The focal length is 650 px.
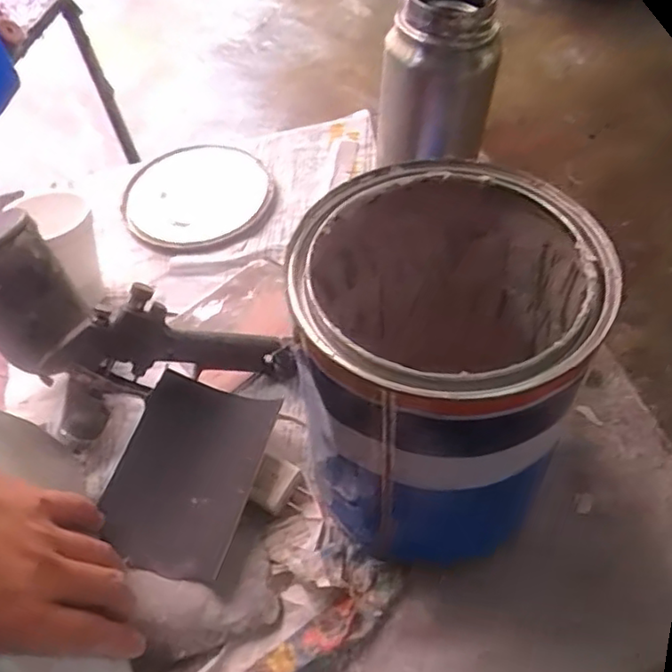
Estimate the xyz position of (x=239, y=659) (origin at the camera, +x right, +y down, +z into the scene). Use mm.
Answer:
(-61, 204, 412)

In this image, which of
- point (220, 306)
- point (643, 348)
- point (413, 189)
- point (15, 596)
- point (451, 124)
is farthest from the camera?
point (643, 348)

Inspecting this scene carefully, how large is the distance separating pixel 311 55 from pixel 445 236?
1.939 meters

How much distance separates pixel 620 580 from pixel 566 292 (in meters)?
0.204

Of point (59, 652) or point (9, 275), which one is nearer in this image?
point (59, 652)

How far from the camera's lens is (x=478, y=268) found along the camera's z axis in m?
0.432

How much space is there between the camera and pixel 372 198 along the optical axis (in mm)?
370

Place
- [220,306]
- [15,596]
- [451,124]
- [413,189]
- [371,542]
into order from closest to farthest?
[15,596] → [413,189] → [371,542] → [451,124] → [220,306]

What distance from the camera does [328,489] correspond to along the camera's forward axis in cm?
45.5

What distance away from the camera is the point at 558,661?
404mm

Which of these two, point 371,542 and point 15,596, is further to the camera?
point 371,542

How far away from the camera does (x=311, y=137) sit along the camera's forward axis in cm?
72.3

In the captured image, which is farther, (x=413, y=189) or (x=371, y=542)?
(x=371, y=542)

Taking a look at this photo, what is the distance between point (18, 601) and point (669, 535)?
0.405 m

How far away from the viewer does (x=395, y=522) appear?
435 mm

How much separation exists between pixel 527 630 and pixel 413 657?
0.247ft

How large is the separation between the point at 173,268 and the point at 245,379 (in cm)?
14.4

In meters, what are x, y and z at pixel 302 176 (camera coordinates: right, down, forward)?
(-0.036, -0.171, 0.697)

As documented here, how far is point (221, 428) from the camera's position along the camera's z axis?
489mm

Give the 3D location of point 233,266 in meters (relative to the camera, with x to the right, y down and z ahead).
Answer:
(-0.097, -0.066, 0.614)

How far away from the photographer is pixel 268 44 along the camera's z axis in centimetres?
208.1

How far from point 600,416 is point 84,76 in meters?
1.853

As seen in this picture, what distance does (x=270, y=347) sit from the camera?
0.523 meters
